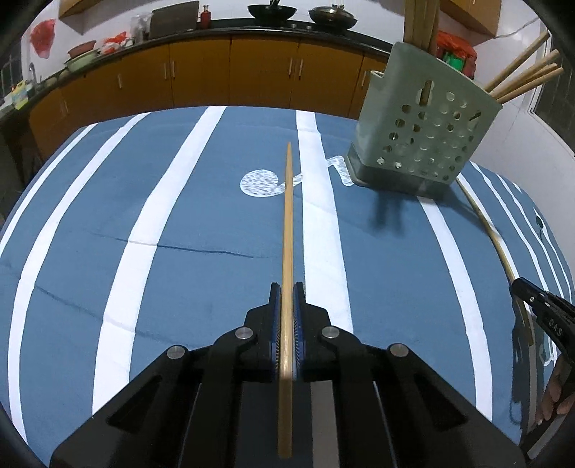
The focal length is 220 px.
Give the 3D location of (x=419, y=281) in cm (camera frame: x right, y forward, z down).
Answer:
(10.5, 15.0, 3.8)

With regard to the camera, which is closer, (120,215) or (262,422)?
(262,422)

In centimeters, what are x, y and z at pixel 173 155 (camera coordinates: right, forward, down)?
(-12.2, 20.6, -8.4)

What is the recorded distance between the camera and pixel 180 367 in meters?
0.057

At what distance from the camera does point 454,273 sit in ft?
0.517

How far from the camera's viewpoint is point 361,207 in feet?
0.630

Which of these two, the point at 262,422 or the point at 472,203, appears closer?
the point at 262,422

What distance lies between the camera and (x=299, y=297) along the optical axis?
10.3 cm

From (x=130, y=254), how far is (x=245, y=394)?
0.123 meters

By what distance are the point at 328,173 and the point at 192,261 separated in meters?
0.152

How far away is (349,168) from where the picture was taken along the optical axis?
8.81 inches

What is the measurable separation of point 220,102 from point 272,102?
0.333 m

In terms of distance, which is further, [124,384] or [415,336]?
[415,336]

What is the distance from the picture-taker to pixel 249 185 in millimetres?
190

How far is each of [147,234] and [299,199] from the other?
0.128 metres

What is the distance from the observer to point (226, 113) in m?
0.277

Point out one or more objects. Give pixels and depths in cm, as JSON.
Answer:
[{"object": "pale green perforated utensil holder", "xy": [424, 133], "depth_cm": 15.8}, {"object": "wooden chopstick", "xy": [287, 223], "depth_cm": 15.5}]

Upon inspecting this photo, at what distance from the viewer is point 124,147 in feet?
0.689
